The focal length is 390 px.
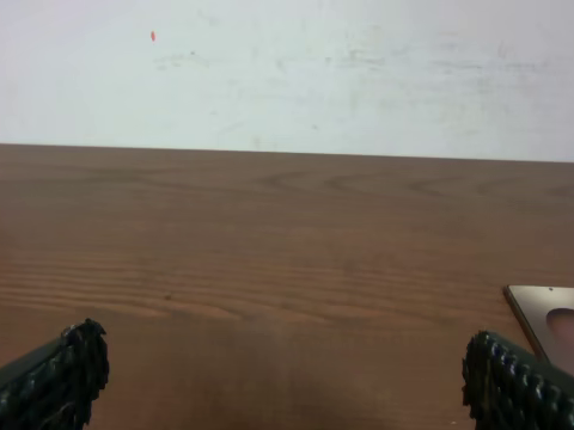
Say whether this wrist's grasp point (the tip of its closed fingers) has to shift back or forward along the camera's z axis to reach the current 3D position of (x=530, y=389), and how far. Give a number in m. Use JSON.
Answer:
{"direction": "back", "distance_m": 0.021}

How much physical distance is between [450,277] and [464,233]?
3.35 inches

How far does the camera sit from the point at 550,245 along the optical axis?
1.352 feet

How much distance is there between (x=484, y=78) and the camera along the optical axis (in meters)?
0.531

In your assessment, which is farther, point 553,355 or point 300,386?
point 553,355

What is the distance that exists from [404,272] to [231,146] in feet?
1.105

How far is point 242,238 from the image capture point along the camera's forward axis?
40.8 cm

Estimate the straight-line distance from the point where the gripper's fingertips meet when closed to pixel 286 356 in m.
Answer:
0.204

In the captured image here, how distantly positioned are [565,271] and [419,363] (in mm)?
206

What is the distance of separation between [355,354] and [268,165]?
0.331m

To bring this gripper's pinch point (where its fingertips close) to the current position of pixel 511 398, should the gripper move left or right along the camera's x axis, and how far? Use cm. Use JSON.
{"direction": "right", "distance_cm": 4.8}

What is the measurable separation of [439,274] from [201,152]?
0.384 metres

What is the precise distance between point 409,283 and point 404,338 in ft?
0.215

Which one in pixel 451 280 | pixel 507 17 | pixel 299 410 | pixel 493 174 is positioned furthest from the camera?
pixel 493 174

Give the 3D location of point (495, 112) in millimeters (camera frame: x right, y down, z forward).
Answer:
(302, -148, 557)

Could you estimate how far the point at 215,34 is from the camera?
51.0cm

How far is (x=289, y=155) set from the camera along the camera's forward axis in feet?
1.933

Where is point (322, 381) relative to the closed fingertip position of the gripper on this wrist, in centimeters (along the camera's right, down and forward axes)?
(2.5, 8.2, 17.4)

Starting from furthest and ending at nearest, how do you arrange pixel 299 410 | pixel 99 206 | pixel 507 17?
pixel 507 17 → pixel 99 206 → pixel 299 410

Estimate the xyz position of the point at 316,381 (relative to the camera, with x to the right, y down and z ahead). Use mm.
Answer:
(20, 116, 269)

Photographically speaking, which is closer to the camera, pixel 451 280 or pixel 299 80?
pixel 451 280

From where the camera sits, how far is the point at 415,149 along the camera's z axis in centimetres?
58.9

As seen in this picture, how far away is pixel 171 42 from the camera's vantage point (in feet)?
1.692

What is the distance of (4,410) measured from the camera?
67mm

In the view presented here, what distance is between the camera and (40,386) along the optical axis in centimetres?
7.5

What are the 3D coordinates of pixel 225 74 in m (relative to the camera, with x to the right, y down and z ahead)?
(-0.085, -0.194, 0.536)

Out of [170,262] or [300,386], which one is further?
[170,262]
